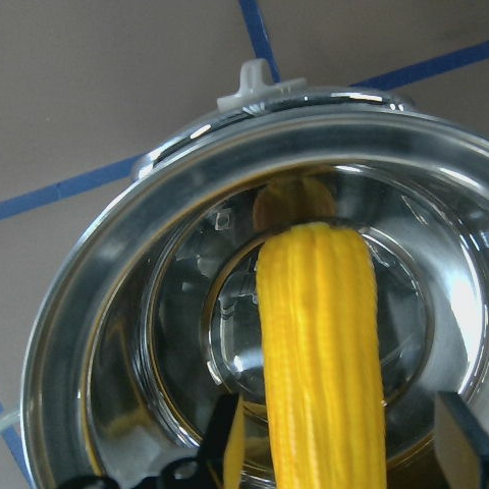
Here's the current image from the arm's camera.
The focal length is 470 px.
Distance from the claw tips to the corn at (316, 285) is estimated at 2.4 inches.
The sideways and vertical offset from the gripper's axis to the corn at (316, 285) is 0.2 inches to the left and 1.4 inches up.
